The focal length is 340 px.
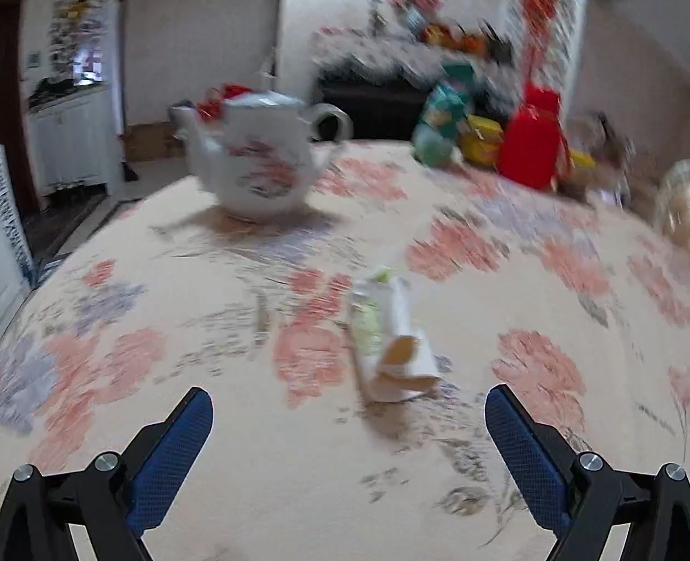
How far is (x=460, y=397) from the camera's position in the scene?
0.691 ft

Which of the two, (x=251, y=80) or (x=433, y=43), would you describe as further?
(x=251, y=80)

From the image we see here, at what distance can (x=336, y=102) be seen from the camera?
1936 mm

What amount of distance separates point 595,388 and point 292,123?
0.39 m

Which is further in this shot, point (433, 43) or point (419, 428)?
point (433, 43)

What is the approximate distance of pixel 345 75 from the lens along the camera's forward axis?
196.6cm

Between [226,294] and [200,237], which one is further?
[200,237]

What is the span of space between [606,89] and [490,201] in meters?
3.84

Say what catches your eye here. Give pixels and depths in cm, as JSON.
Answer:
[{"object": "crushed paper cup", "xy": [389, 342], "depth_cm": 17.6}, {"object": "white floral teapot", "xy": [262, 160], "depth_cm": 33.3}]

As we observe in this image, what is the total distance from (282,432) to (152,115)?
156.81 inches

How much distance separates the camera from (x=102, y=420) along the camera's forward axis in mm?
162

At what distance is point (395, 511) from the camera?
145 millimetres

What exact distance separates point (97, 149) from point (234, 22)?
5.868ft

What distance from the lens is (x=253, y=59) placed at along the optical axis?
277.7 cm

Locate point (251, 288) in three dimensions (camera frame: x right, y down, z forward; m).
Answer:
(-0.081, 0.006, 0.288)

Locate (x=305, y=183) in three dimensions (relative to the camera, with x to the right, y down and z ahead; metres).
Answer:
(-0.044, -0.110, 0.374)

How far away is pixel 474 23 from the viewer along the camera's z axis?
201.0 cm

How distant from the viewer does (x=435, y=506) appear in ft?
0.48
